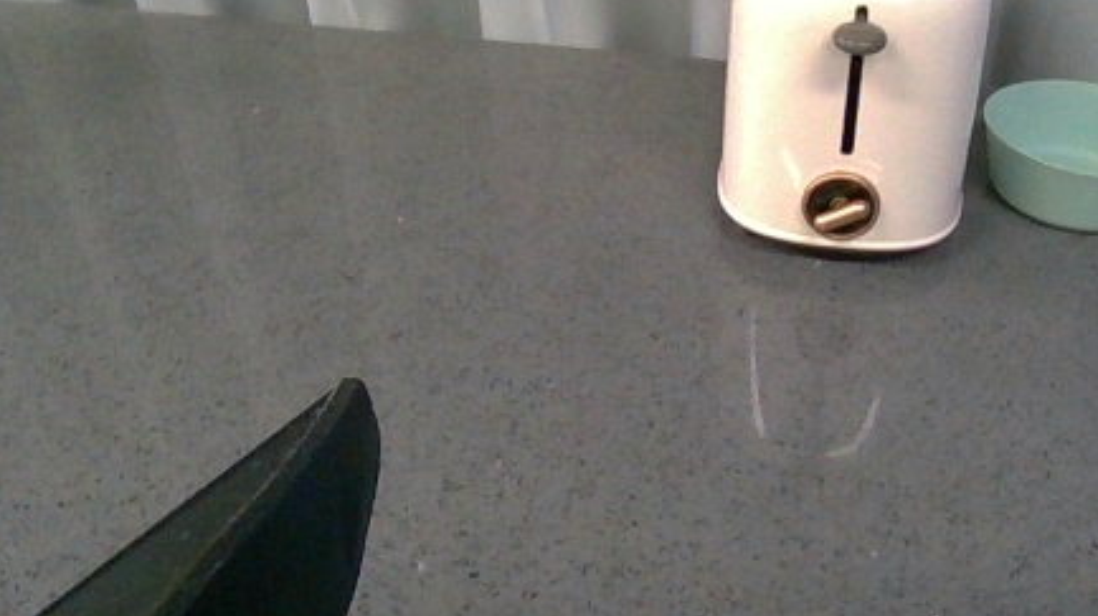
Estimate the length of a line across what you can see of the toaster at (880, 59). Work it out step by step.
True span: about 12.2 cm
Opposite edges: (730, 44), (980, 69)
Span in pixels = sqrt((980 - 730)^2 + (69 - 44)^2) = 251 px
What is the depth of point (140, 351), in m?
0.483
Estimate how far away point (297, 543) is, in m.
0.083
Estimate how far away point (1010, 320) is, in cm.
50.7
